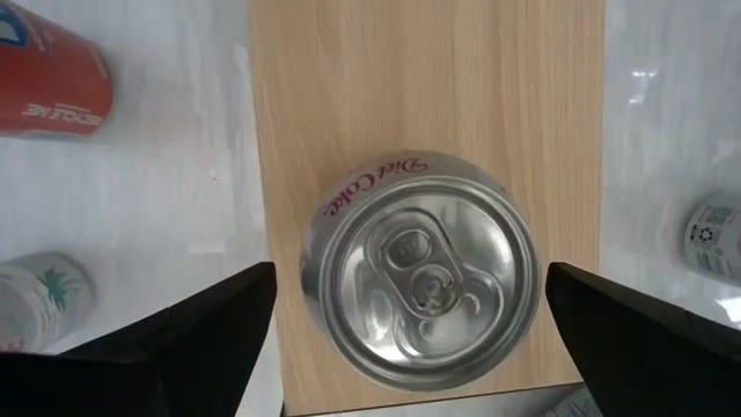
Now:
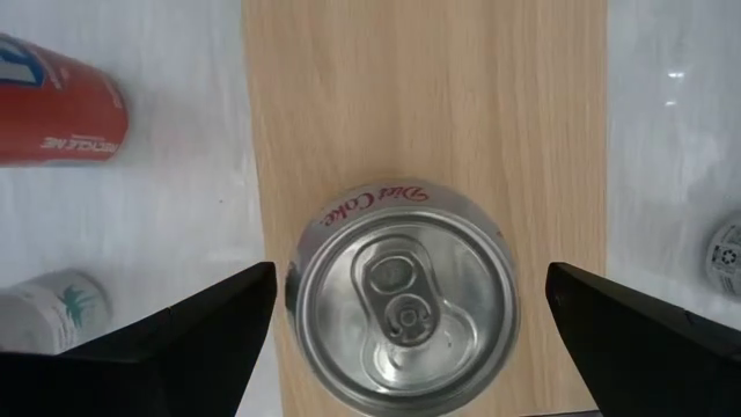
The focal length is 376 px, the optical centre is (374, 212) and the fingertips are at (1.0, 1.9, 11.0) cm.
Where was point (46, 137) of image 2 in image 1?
[30, 103]
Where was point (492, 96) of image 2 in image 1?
[495, 73]
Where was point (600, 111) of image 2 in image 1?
[597, 94]
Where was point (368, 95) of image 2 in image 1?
[375, 69]
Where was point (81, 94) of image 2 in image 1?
[66, 60]
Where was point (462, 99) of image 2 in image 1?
[466, 74]
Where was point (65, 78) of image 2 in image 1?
[49, 41]
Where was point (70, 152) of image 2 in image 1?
[53, 122]
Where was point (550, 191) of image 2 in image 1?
[549, 171]
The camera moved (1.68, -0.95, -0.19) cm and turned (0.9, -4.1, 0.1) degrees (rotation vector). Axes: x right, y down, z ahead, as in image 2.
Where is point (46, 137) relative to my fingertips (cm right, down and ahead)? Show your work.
Same point in image 1: (30, 103)
Lens distortion: small
Without the rotation = (30, 103) rotated by (-0.9, 4.1, -0.1) degrees = (78, 116)
Disparity in x = 78 - 46 = 32 px
Pixels from centre = 78 - 374 = -296 px
Depth = (focal length * move right - pixels from centre * move ahead) / disparity = (376 * 1.68 - (-296) * (-0.19)) / 32 = (631.68 - 56.24) / 32 = 575.44 / 32 = 18.0 cm
Right of the camera: about -15.9 cm
Down from the camera: about -3.7 cm
From the fingertips = (right, down, depth) - fingertips = (-15.9, -3.7, 18.0) - (1.0, 1.9, 11.0) = (-16.9, -5.6, 7.0) cm
Is that point where the fingertips would close? no
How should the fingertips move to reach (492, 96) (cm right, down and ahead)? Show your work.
Same point in image 1: (495, 73)
Lens distortion: small
Without the rotation = (495, 73) rotated by (-0.9, 4.1, -0.1) degrees = (524, 76)
Disparity in x = 524 - 492 = 32 px
Pixels from centre = 524 - 374 = 150 px
Depth = (focal length * move right - pixels from centre * move ahead) / disparity = (376 * 1.68 - 150 * (-0.19)) / 32 = (631.68 - (-28.5)) / 32 = 660.18 / 32 = 20.6 cm
Right of the camera = (x - centre x) * depth / focal length = (492 - 374) * 20.6 / 376 = 6.5 cm
Down from the camera = (y - centre y) * depth / focal length = (96 - 212) * 20.6 / 376 = -6.4 cm
From the fingertips = (right, down, depth) - fingertips = (6.5, -6.4, 20.6) - (1.0, 1.9, 11.0) = (5.5, -8.3, 9.6) cm
Is that point where the fingertips would close? no
